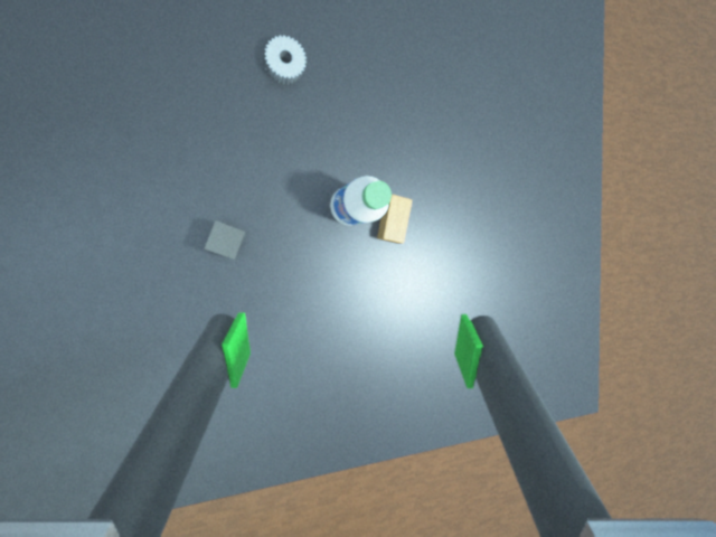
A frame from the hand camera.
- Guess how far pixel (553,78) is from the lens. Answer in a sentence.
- The z-distance from the camera to pixel (553,78) is 0.594m.
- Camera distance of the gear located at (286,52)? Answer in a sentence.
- From the lens, the gear located at (286,52) is about 0.447m away.
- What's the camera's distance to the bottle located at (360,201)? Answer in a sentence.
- The distance from the camera to the bottle located at (360,201) comes out to 0.405m.
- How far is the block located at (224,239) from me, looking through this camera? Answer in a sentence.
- In camera coordinates, the block located at (224,239) has a depth of 0.416m.
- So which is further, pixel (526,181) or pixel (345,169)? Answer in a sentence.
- In this photo, of pixel (526,181) and pixel (345,169), the more distant one is pixel (526,181).
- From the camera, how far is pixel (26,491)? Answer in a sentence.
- Looking through the camera, pixel (26,491) is about 0.398m away.
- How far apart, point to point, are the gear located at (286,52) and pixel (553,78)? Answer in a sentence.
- The vector from the gear located at (286,52) to pixel (553,78) has a length of 0.434m.
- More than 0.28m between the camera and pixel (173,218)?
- Yes
